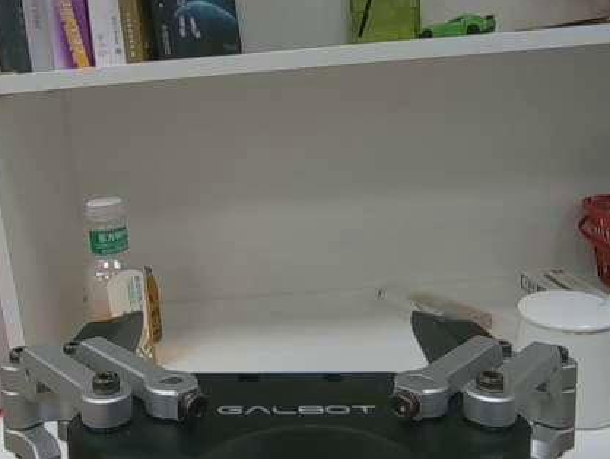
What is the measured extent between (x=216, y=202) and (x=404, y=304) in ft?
0.969

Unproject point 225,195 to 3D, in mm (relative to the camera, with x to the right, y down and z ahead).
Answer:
(-115, -50, 823)

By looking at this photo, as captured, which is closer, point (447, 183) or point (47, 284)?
point (47, 284)

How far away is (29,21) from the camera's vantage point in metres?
0.590

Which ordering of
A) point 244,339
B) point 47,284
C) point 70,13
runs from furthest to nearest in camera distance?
point 244,339 > point 47,284 > point 70,13

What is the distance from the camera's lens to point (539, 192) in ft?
2.812

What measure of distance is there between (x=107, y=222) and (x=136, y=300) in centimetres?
9.2

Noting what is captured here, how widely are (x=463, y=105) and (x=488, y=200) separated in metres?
0.143

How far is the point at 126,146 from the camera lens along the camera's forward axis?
0.792 m

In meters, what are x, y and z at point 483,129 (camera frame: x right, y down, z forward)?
(0.249, -0.141, 0.826)

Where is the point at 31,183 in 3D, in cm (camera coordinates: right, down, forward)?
(-32.1, -5.3, 64.6)

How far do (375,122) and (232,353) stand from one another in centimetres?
36.9

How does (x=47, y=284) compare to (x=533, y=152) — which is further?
(x=533, y=152)

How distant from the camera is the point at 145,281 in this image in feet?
2.090

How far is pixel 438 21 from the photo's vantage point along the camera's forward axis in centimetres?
75.1

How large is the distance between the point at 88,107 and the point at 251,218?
0.919 ft

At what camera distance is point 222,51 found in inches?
26.77

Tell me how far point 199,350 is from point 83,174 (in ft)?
1.001

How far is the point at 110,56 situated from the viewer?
23.14 inches

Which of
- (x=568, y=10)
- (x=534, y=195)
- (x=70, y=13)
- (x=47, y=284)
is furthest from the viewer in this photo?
(x=534, y=195)

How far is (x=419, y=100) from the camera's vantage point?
808 millimetres

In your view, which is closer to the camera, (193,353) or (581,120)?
(193,353)

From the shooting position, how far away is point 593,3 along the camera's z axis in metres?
0.789
